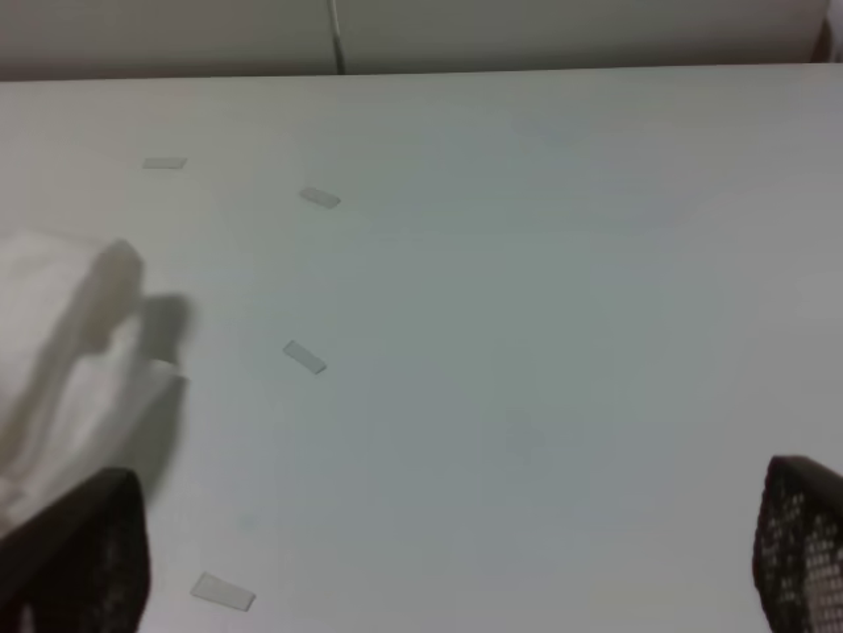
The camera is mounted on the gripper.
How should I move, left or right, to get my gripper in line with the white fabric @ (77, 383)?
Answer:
left
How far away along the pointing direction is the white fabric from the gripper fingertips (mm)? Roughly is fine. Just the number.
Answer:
250
